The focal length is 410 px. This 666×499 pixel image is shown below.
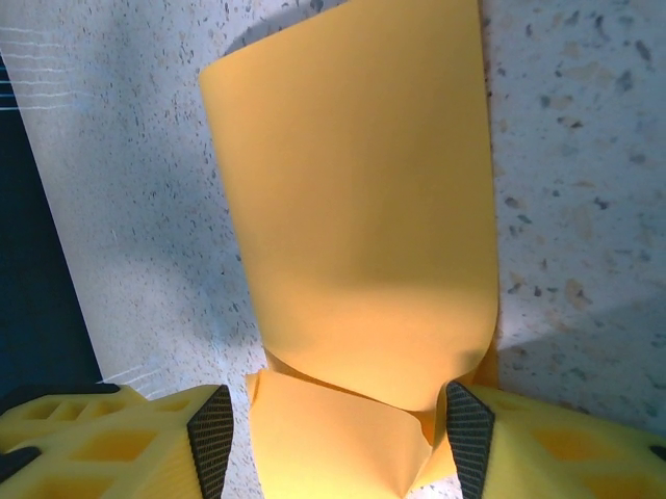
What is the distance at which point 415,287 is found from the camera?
3.77 inches

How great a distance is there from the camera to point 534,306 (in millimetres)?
78

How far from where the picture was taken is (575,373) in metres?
0.075

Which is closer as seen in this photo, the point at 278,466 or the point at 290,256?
the point at 290,256

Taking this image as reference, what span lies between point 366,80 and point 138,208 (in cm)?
20.7

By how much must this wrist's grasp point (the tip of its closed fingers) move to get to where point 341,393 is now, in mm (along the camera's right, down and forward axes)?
(1, 10, 35)

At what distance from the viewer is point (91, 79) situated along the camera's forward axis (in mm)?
262

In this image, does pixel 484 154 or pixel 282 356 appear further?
pixel 282 356

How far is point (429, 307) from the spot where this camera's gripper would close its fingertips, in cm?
3.0

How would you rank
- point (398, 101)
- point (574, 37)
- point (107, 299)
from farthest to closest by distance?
point (107, 299) → point (398, 101) → point (574, 37)

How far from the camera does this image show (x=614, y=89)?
0.197 feet

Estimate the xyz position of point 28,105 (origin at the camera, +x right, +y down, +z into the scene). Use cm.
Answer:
(-36.7, -17.8, 48.4)

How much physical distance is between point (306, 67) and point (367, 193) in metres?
0.035

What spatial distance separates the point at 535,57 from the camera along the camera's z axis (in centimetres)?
6.7

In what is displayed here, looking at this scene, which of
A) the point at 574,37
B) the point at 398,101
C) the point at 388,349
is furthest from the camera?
the point at 388,349

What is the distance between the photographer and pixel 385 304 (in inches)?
4.09

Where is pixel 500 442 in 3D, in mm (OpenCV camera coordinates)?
(27, 31, 66)

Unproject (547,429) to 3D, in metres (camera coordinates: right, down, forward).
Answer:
(0.036, 0.030, 0.069)

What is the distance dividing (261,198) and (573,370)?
3.74 inches

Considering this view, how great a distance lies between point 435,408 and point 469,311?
3.1 cm

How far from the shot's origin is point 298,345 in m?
0.139

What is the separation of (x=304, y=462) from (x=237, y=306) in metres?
0.069

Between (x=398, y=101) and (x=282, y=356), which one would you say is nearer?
(x=398, y=101)

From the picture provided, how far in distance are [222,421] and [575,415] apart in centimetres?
6.9

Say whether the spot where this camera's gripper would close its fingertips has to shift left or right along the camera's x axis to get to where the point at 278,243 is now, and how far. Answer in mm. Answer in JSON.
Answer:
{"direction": "left", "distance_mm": 19}

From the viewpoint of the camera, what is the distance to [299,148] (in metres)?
0.111

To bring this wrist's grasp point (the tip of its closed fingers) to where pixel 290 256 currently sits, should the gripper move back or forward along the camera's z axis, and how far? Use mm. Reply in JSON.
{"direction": "forward", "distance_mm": 34}
